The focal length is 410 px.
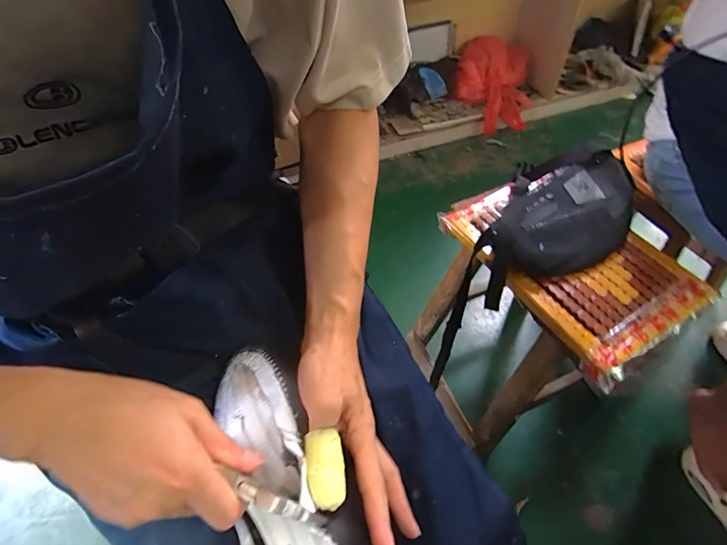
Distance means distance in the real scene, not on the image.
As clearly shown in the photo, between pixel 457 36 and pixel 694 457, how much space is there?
1.520 m

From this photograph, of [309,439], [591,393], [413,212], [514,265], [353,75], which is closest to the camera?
[309,439]

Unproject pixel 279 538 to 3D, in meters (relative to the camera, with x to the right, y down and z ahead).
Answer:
(-0.062, 0.196, 0.301)

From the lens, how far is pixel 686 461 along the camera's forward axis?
2.750 ft

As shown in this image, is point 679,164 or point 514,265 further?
point 679,164

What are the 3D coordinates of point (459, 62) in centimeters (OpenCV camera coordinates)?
(36.9, -81.1, 157.7)

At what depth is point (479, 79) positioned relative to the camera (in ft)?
5.081

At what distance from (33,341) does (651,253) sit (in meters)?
0.799

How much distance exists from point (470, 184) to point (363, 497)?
127.5 centimetres

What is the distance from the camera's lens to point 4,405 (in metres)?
0.241

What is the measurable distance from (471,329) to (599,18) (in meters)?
1.553

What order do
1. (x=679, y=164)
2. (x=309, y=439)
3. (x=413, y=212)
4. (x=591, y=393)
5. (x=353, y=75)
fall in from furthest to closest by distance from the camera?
(x=413, y=212)
(x=591, y=393)
(x=679, y=164)
(x=353, y=75)
(x=309, y=439)

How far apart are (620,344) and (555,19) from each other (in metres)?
1.434

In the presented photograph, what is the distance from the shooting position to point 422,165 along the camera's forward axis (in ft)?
5.119

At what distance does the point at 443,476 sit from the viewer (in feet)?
1.270

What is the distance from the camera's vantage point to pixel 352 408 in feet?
1.084

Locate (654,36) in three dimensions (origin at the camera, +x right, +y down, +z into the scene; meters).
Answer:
(1.263, -1.023, 1.772)

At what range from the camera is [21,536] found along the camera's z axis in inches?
33.30

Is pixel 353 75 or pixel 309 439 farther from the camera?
pixel 353 75

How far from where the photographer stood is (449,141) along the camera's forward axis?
1.593 m

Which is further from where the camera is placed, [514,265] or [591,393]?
[591,393]

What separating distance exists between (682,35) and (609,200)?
0.285m

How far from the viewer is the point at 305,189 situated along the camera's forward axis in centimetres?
41.0
